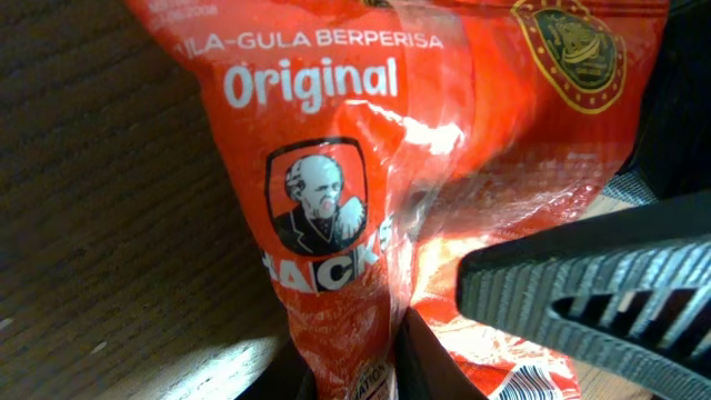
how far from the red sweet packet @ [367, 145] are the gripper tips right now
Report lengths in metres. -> Around 0.055 metres to the red sweet packet @ [367, 145].
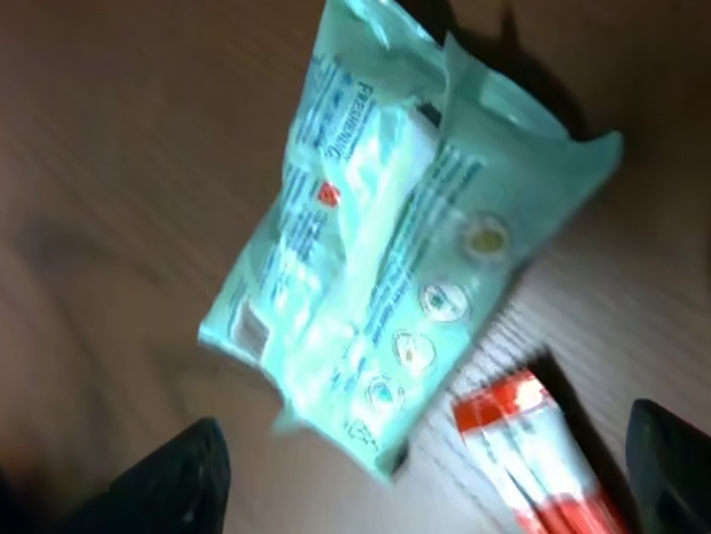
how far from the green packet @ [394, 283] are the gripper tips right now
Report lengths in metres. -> Around 0.047 metres to the green packet @ [394, 283].
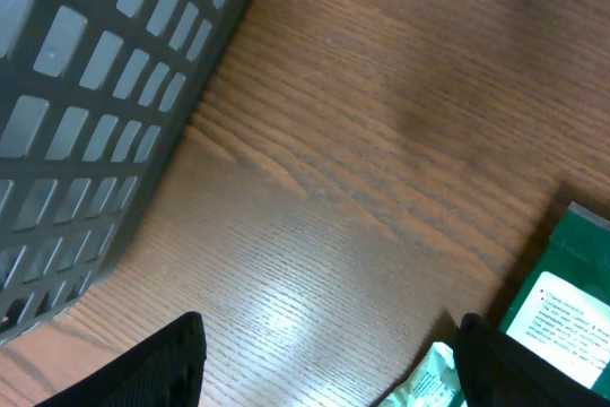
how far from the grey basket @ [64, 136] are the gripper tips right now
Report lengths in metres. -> Around 0.149 metres to the grey basket @ [64, 136].
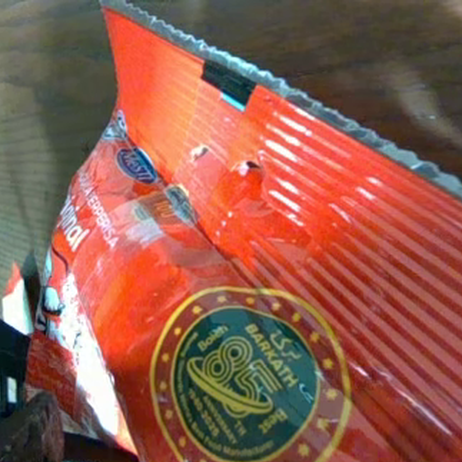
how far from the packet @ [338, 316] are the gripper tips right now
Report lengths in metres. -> Around 0.039 metres to the packet @ [338, 316].
